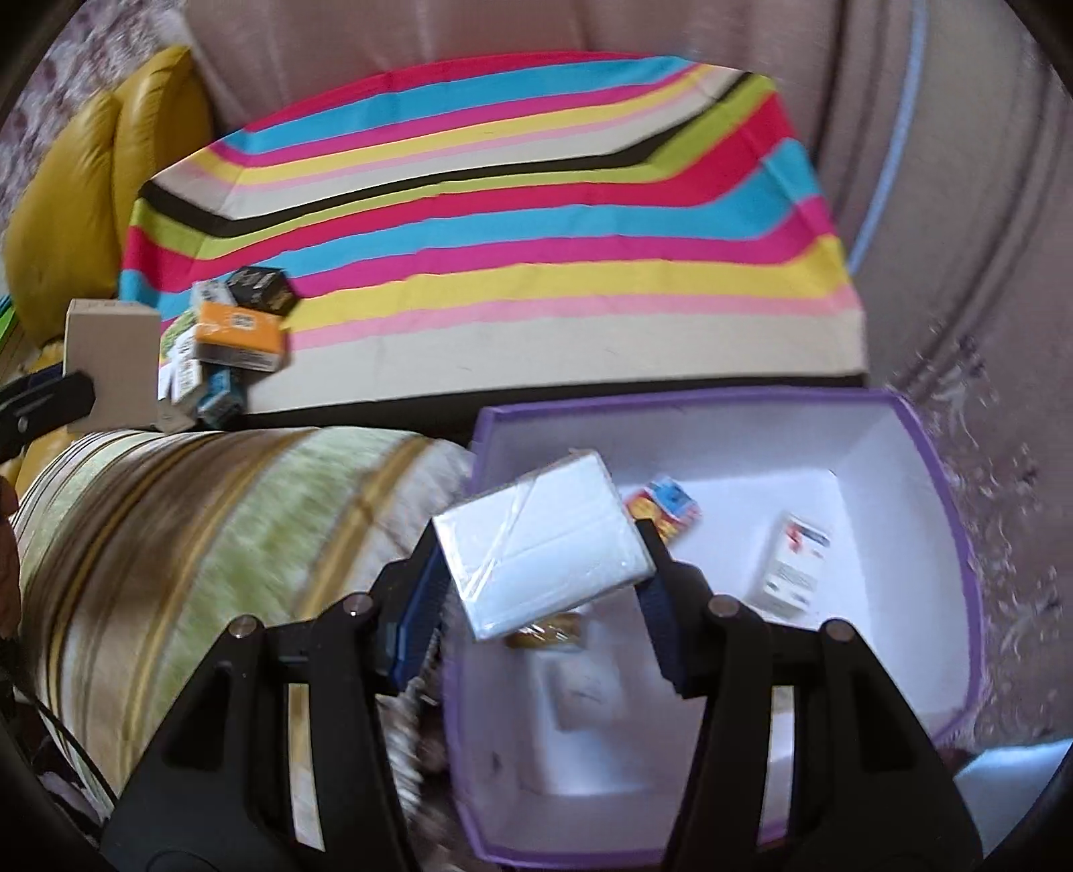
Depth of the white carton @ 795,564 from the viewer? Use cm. Roughly 23.0 centimetres
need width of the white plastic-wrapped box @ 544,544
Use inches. Roughly 1.7 inches
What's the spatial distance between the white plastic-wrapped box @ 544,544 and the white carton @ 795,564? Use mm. Roughly 231 millimetres
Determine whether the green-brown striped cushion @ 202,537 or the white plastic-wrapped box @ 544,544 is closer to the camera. The white plastic-wrapped box
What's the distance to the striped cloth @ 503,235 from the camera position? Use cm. Roughly 34.6 centimetres
